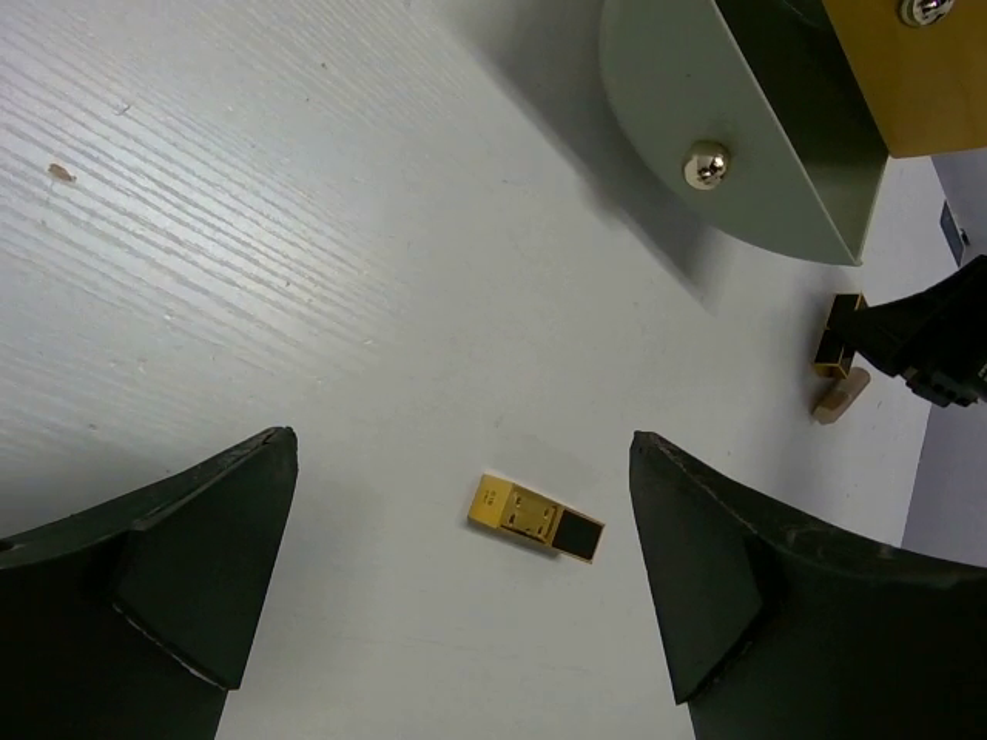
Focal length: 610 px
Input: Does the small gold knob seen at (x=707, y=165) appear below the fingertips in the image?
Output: no
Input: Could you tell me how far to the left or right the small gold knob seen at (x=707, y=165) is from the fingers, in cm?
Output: right: 11.2
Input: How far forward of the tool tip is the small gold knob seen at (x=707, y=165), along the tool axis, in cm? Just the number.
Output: 17.9
